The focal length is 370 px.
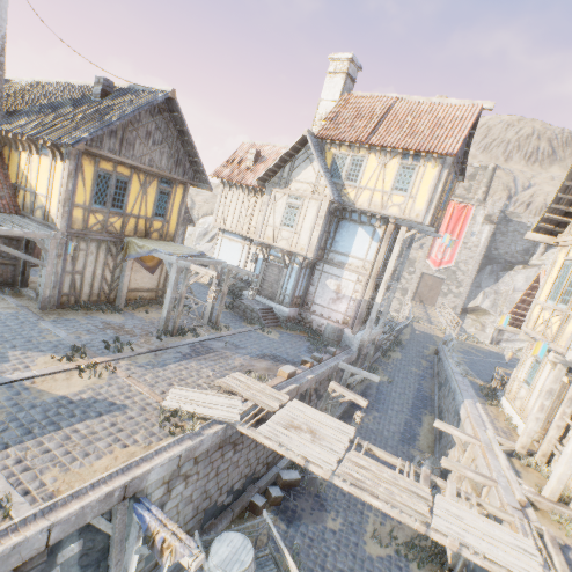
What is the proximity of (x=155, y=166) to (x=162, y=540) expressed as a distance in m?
13.4

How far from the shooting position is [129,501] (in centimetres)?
689

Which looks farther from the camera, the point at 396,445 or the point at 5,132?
the point at 396,445

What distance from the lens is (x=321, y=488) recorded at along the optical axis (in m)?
13.0

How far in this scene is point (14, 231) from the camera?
444 inches

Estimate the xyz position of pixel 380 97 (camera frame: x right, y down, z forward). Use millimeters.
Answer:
(4832, -9806, 20350)

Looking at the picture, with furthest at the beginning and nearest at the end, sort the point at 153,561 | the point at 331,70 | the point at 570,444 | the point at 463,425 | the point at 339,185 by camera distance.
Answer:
the point at 331,70 > the point at 339,185 > the point at 463,425 > the point at 570,444 > the point at 153,561

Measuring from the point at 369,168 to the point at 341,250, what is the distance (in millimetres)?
4228

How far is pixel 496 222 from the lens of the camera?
159 ft

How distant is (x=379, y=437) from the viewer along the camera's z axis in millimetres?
17913

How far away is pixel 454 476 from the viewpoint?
43.5ft

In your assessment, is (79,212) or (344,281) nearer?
(79,212)

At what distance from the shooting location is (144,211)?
15519 mm

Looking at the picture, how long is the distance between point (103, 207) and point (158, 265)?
12.5ft

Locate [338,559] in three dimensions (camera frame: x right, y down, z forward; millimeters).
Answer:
(1467, 7773, 10339)

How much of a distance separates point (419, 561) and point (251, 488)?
5397mm

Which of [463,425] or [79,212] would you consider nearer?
[79,212]

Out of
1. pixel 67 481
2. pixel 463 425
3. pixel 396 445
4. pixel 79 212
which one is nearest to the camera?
pixel 67 481

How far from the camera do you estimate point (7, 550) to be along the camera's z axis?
463 centimetres

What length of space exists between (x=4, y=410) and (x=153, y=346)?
5.43m

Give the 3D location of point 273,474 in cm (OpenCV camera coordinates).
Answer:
(-45, 647, 1247)

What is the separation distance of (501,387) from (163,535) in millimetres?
18296

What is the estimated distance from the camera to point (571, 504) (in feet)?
33.2
